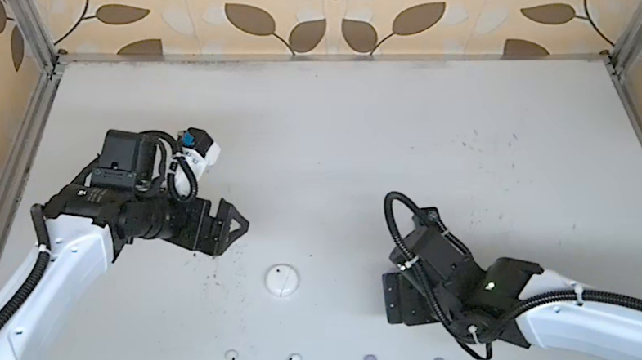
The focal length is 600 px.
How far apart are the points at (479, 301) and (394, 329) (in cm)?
20.6
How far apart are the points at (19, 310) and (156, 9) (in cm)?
79.2
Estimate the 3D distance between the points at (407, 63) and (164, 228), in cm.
68.0
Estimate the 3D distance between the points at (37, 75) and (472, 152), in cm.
89.3
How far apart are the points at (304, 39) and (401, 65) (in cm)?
20.4
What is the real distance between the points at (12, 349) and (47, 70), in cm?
91.3
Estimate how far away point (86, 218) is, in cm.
57.6
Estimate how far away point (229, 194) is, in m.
1.05
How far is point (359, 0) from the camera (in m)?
1.16
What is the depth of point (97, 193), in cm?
60.7
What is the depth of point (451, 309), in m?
0.67
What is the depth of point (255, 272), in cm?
93.1
